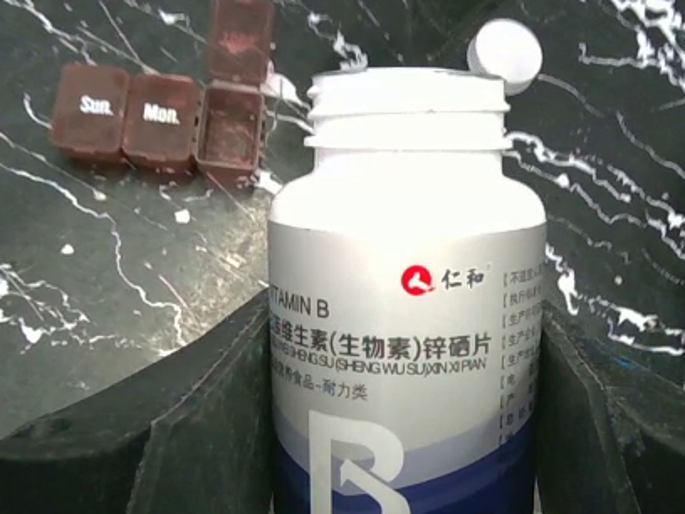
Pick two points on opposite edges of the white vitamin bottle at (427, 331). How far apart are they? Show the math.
True size ≈ 4.6 cm
Opposite edges: (271, 331), (539, 331)
Apparent size = 539 - 271 = 268 px
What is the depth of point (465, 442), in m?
0.103
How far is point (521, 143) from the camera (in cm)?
35.3
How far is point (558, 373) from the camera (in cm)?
11.1
